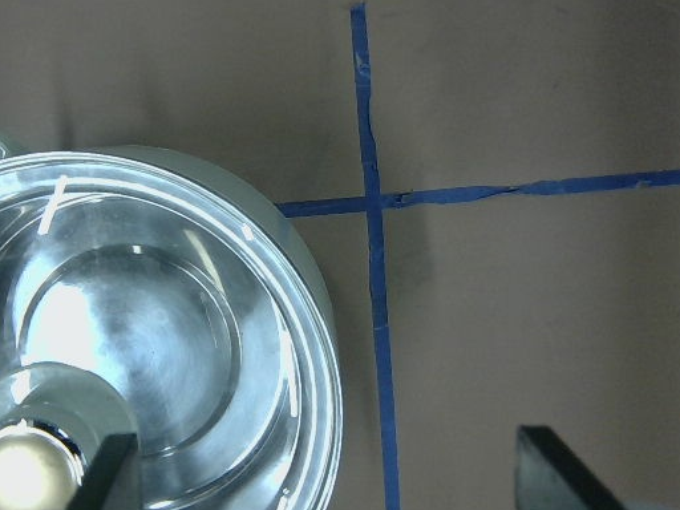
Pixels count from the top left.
How big is the gap between the gripper tips and the lid at (96, 263) (m)? Round it. Leave out the unit. 0.24
